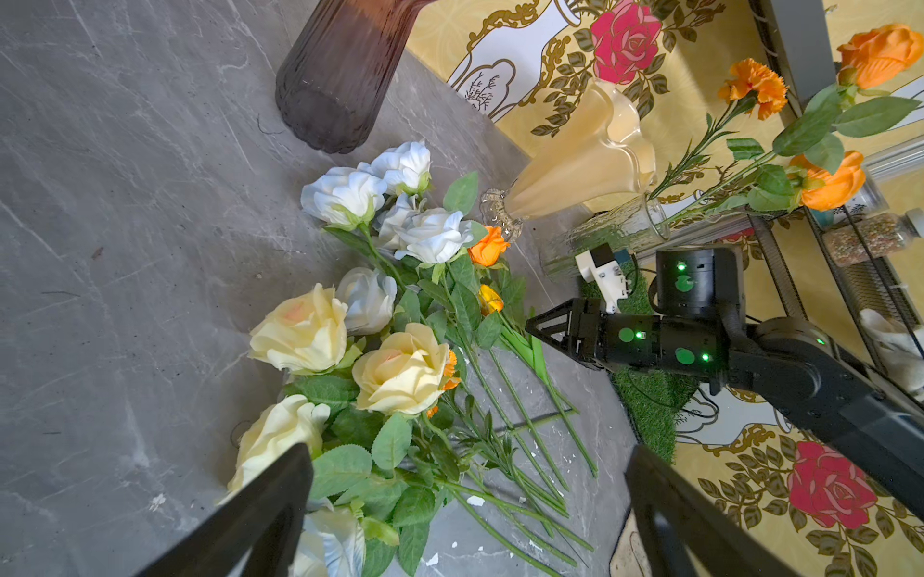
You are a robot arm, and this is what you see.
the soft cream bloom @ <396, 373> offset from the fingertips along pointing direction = 12.6 cm.
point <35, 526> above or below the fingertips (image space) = Below.
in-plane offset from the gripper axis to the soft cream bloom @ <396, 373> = Left by 5.2 cm; down by 8.2 cm.
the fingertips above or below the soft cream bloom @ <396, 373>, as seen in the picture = Below.
